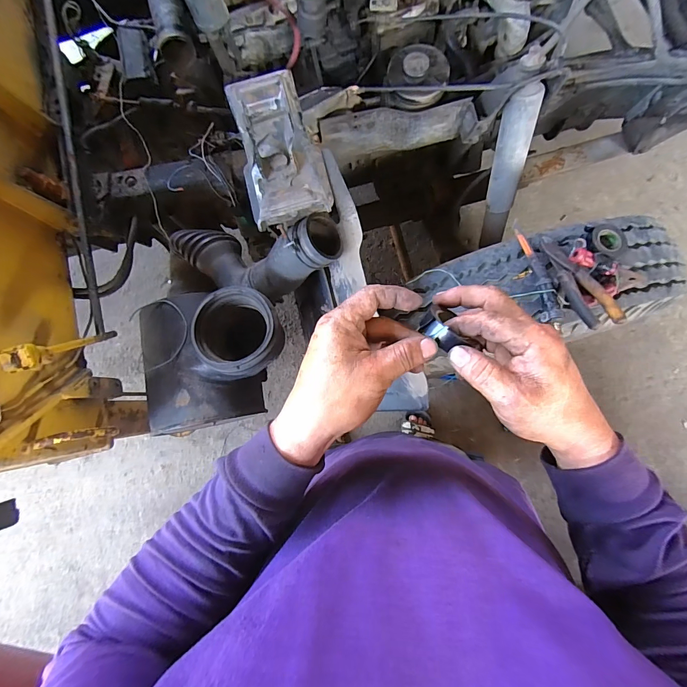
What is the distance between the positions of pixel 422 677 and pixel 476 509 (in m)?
0.12

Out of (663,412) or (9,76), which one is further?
(663,412)

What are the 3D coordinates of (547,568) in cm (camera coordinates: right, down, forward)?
(14.0, 15.5, 24.2)

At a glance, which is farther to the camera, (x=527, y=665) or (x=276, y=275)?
(x=276, y=275)

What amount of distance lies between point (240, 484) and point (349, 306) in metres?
0.16

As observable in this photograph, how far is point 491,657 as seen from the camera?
0.19 metres

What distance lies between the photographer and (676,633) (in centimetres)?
25.0

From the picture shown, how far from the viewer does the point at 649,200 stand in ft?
3.83

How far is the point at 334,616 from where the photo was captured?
0.648ft

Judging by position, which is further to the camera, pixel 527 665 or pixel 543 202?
pixel 543 202

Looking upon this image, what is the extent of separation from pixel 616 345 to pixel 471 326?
1.16m

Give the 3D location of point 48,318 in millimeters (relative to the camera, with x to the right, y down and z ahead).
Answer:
(-507, -43, 604)

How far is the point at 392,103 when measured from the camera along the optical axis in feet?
2.13

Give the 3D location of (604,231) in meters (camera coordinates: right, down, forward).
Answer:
(0.410, -0.175, 0.553)

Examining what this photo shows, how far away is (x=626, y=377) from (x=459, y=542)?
1.22 metres

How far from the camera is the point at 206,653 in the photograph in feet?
0.64

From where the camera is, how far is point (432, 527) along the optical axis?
0.858 feet

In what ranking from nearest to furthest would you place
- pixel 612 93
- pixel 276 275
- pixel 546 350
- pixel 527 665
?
pixel 527 665
pixel 546 350
pixel 276 275
pixel 612 93

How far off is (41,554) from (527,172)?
1.95 meters

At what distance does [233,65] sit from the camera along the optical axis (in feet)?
2.32

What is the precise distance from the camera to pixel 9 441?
1.541 feet

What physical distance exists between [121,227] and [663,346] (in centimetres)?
158.6

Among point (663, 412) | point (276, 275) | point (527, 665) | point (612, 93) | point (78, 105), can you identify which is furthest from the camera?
point (663, 412)
